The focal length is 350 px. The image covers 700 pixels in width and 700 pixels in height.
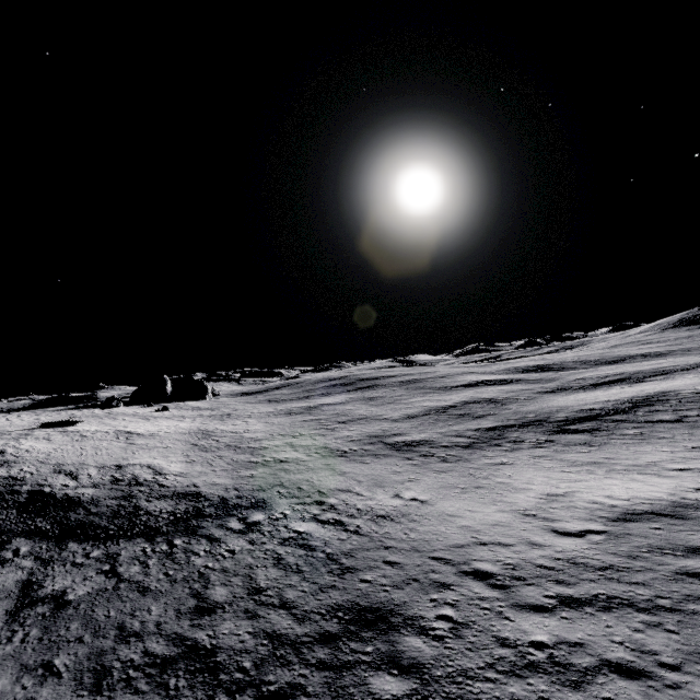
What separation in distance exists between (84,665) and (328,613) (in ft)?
26.5

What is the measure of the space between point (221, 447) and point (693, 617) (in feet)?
119

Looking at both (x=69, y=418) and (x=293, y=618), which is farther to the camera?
(x=69, y=418)

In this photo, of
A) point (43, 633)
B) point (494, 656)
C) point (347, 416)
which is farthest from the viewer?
point (347, 416)

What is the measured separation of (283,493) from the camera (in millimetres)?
23547

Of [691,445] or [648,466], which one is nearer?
[648,466]

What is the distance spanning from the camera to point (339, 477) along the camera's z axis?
25.5 meters

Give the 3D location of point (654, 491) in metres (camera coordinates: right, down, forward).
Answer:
(14.88, 6.92, 17.09)

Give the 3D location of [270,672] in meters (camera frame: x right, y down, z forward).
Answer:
(-2.31, 9.37, 10.18)

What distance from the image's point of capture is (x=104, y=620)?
43.9ft

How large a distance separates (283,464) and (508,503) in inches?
719

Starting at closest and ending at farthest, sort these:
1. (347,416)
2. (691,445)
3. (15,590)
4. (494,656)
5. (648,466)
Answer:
(494,656), (15,590), (648,466), (691,445), (347,416)

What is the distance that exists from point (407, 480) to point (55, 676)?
18.2 metres

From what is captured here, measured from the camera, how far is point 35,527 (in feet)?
69.2

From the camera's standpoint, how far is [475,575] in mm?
12789

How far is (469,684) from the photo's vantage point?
8.74 meters

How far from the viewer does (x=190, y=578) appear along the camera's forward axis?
15.4 metres

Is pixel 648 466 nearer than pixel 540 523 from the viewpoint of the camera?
No

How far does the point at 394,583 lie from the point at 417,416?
3203 cm

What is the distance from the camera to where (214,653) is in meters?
11.2

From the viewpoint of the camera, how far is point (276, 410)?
69.3 m

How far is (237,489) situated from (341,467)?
784 centimetres

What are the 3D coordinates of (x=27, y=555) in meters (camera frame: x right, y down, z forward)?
(-17.07, 10.87, 18.55)
